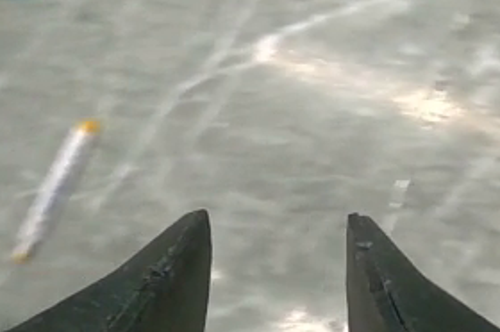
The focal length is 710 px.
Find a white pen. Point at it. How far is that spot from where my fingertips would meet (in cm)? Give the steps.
Where the fingertips would meet: at (273, 234), depth ≈ 14.9 cm
White pen: at (74, 150), depth ≈ 48.4 cm
Forward = object depth - fingertip depth = 48.4 - 14.9 = 33.5 cm
Right of the fingertips ≈ -15.0 cm
Down from the fingertips ≈ -1.6 cm
Distance = sqrt(forward^2 + right^2 + down^2) = sqrt(33.5^2 + (-15.0)^2 + (-1.6)^2) = 36.7 cm
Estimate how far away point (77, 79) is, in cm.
49.7
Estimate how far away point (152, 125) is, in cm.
47.1
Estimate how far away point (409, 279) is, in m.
0.105
